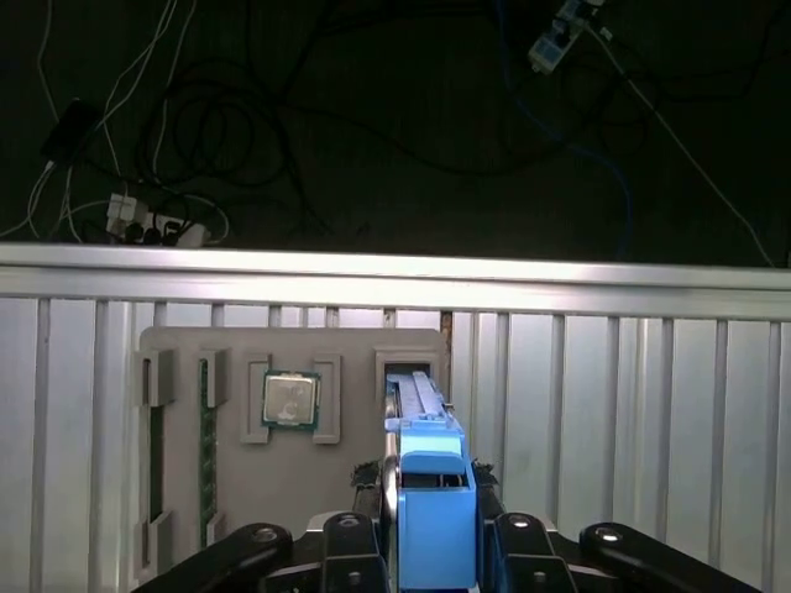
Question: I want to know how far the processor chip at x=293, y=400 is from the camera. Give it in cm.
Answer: 31.7

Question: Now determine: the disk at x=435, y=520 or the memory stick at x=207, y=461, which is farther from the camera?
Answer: memory stick

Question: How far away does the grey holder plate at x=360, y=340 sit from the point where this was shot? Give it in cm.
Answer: 33.1

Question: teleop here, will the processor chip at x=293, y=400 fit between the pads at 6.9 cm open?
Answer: yes

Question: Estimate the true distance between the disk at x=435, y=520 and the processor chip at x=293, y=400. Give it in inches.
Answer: 8.0

